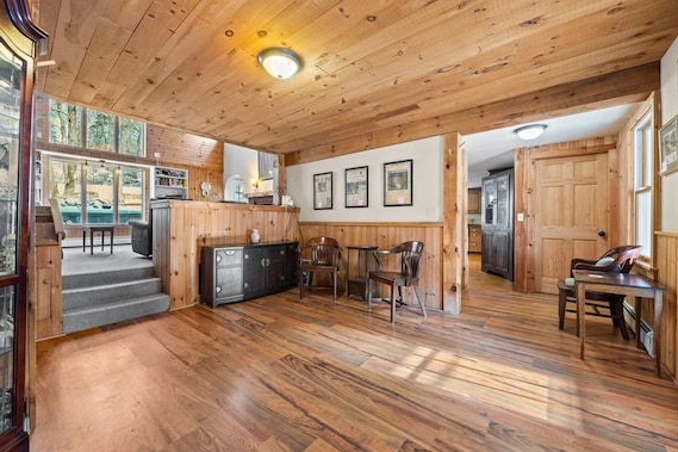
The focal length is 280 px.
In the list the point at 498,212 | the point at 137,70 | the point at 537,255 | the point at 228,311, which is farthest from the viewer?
the point at 498,212

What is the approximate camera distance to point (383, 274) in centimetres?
332

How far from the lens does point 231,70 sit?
7.47 ft

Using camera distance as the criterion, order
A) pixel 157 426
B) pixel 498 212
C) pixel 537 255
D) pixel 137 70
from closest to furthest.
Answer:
pixel 157 426
pixel 137 70
pixel 537 255
pixel 498 212

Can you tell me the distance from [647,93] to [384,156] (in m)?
2.48

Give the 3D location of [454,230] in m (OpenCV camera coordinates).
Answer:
(1.38, 0.06, 3.32)

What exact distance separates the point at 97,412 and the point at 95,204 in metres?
7.92

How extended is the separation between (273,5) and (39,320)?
10.6ft

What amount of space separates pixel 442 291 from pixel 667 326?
1.78 metres

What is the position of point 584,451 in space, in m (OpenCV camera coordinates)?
(1.15, 1.06, 1.32)

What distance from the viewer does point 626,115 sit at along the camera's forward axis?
9.87 feet

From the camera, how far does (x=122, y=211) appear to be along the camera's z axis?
783cm

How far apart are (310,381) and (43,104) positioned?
9.08 meters

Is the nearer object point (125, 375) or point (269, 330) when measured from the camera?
point (125, 375)

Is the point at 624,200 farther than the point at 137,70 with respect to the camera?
Yes

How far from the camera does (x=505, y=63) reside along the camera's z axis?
217 cm

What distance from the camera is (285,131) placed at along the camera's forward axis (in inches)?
154

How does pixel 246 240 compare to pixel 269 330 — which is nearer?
pixel 269 330

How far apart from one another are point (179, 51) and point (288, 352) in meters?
2.42

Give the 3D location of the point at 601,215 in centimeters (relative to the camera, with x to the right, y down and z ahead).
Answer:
(351, -14, 373)

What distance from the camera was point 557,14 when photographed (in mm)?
1640

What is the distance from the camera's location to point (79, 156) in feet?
23.1

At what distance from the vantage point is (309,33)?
182 centimetres
